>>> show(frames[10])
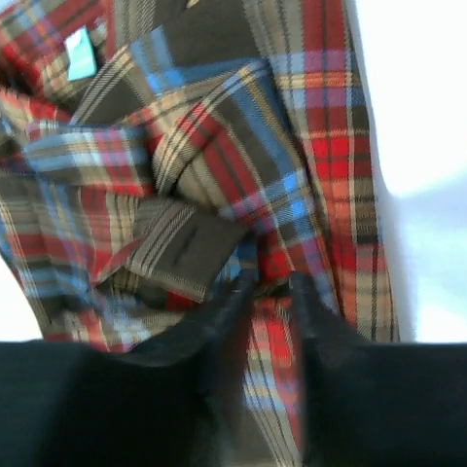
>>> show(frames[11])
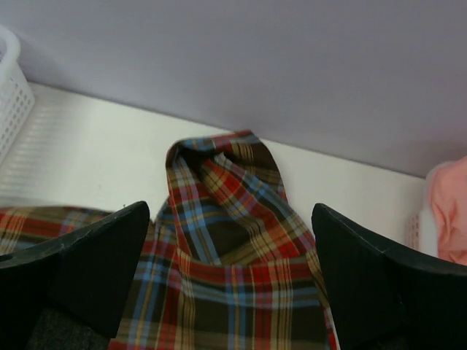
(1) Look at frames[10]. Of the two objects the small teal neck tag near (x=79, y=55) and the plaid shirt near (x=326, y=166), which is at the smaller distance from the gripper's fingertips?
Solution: the plaid shirt
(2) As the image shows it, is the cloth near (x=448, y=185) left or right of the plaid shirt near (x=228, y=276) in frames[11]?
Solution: right
